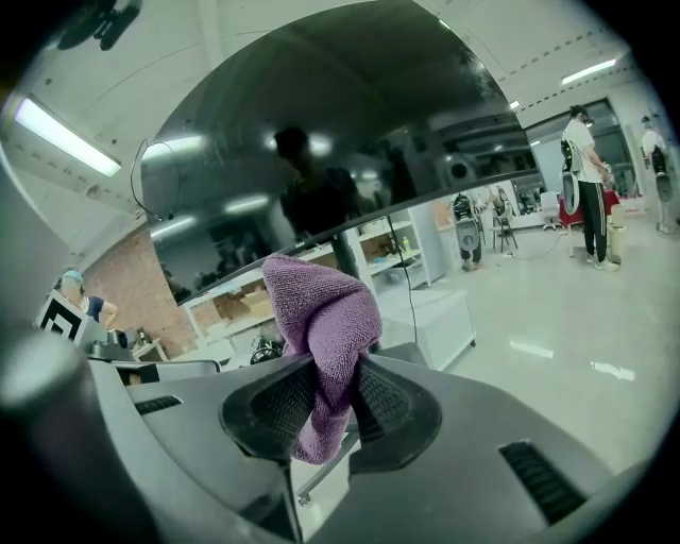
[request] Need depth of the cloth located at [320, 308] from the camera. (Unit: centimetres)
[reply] 9.7 cm
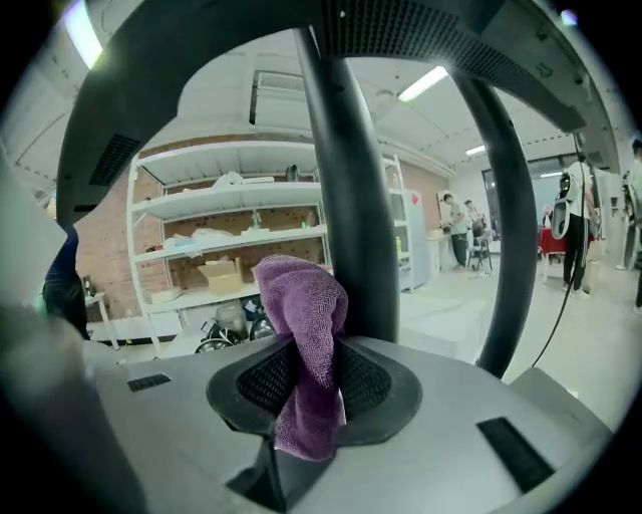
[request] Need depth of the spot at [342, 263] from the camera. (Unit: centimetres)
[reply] 10.9 cm
